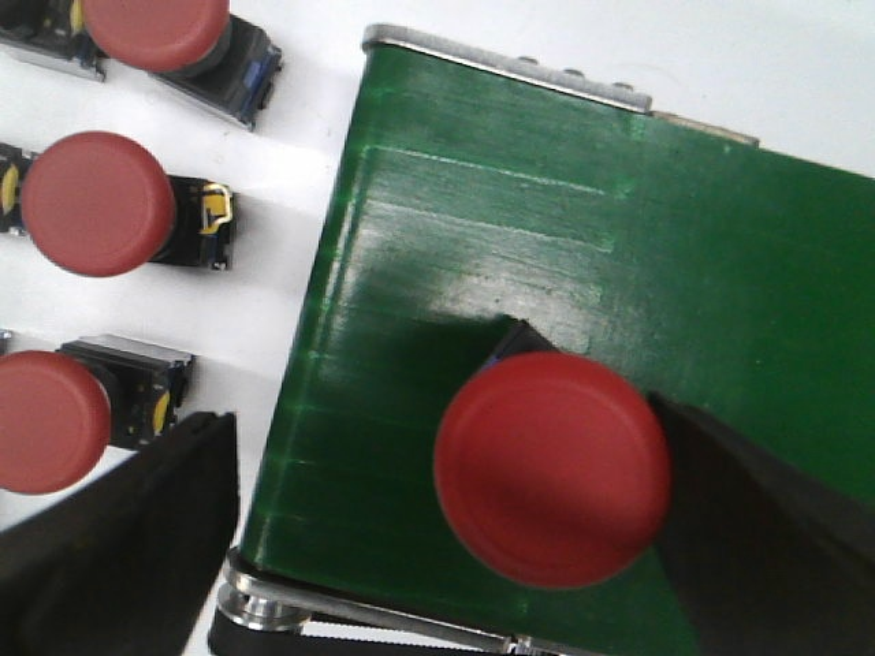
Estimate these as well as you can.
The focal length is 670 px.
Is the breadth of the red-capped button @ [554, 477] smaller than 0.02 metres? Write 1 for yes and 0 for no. 0
